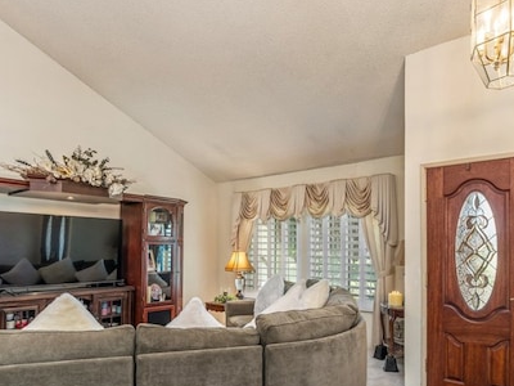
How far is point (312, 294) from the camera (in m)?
3.23
